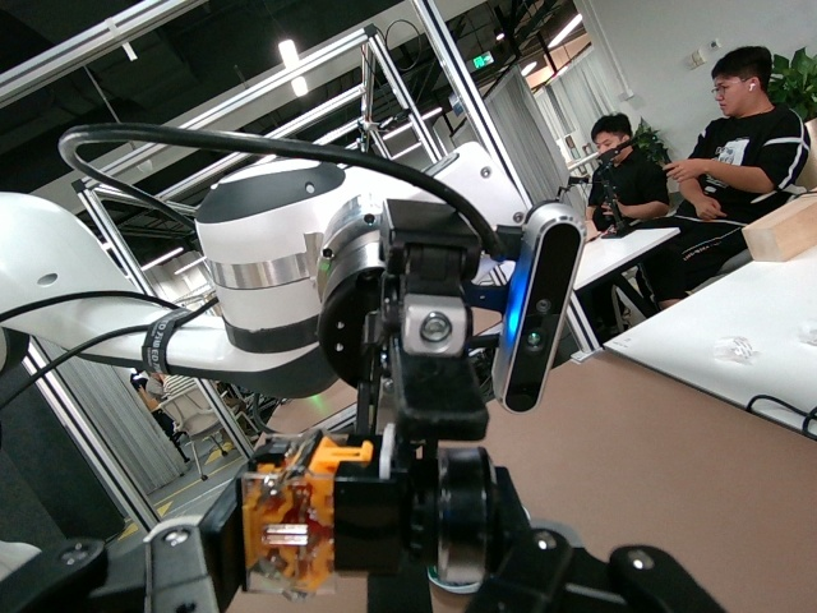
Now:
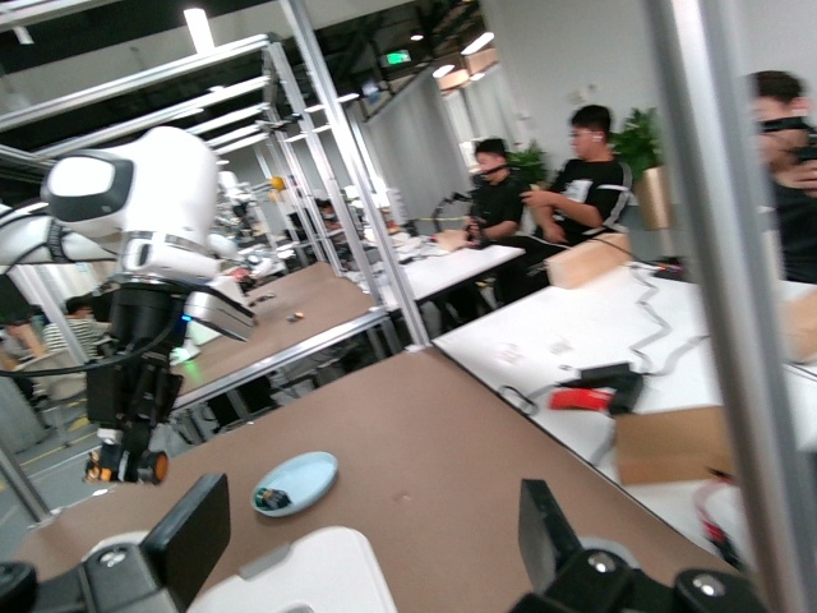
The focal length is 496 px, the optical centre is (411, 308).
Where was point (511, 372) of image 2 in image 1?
[752, 375]
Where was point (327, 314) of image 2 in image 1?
hidden
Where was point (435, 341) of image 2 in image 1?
[608, 344]
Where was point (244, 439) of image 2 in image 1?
hidden
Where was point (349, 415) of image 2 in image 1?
[522, 446]
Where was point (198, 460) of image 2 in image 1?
hidden
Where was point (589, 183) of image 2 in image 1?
[745, 142]
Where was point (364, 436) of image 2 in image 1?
[555, 474]
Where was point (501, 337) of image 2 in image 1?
[708, 331]
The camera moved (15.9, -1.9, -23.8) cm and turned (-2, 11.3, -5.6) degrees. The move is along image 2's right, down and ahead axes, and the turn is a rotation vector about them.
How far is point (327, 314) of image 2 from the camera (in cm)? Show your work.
Match in image 1: hidden, so can't triangulate
Depth by eye ≈ 240.8 cm
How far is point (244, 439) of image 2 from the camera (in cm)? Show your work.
Match in image 1: hidden, so can't triangulate
Depth by eye ≈ 137.3 cm
